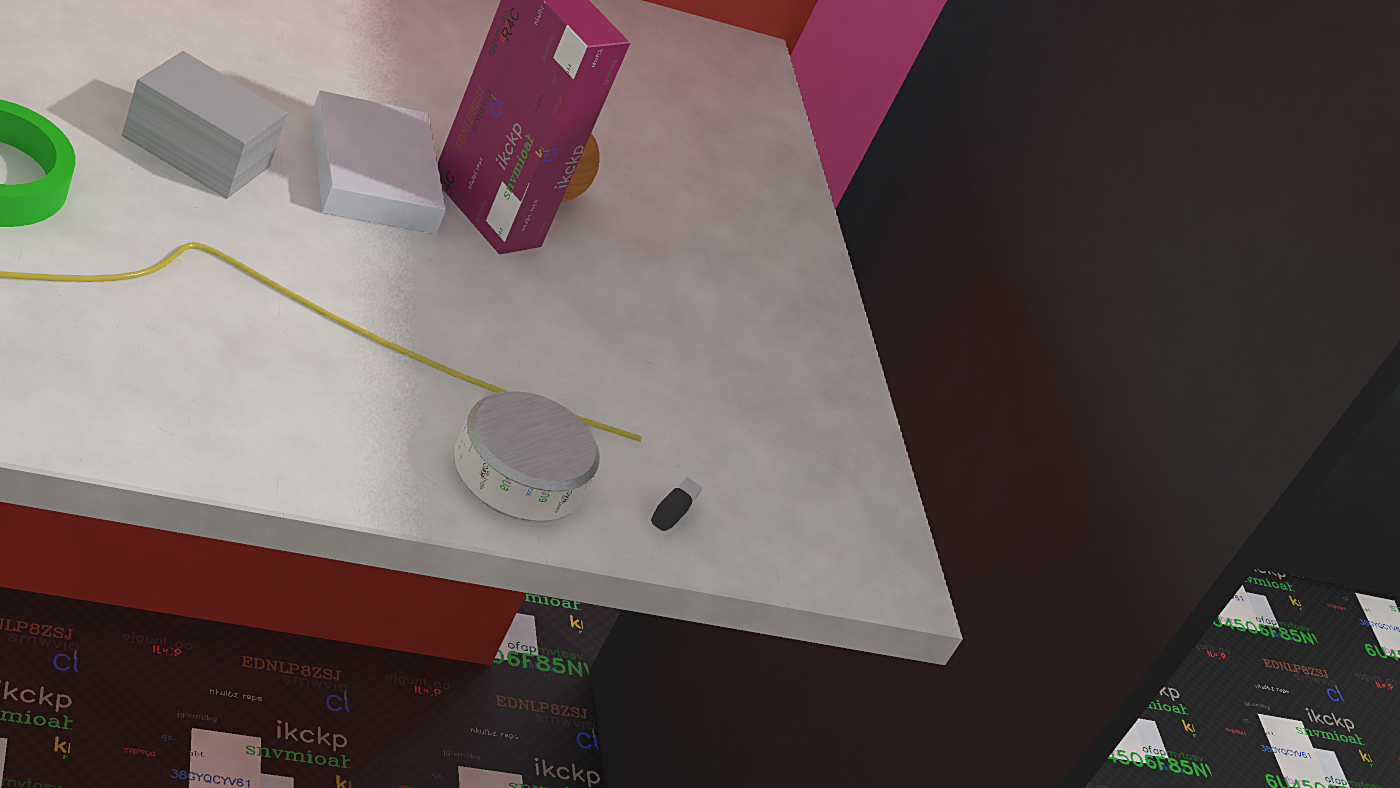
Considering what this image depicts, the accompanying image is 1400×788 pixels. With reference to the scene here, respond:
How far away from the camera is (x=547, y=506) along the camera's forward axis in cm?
130.8

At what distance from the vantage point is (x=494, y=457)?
4.249ft

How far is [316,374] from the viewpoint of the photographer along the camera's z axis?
134.2 centimetres

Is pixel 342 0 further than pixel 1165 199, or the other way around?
pixel 342 0

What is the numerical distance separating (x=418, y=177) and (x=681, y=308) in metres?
0.21

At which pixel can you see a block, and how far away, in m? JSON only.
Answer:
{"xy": [203, 124], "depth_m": 1.414}

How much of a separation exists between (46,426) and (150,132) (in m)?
0.28

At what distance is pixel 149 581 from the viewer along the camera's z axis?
7.361ft

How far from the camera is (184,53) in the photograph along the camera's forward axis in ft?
4.78

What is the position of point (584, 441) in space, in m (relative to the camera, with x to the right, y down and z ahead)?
(-0.071, 0.029, 1.337)

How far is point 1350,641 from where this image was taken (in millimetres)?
3071

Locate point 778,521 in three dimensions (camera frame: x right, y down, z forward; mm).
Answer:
(51, 82, 1409)

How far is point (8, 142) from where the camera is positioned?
139.1 centimetres

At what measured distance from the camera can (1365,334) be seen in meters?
1.28

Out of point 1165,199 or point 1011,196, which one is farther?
point 1011,196

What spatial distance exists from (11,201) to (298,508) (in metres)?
0.27

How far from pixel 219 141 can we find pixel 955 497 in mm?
647

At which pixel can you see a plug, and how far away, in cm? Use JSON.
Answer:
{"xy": [675, 504], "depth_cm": 135.6}
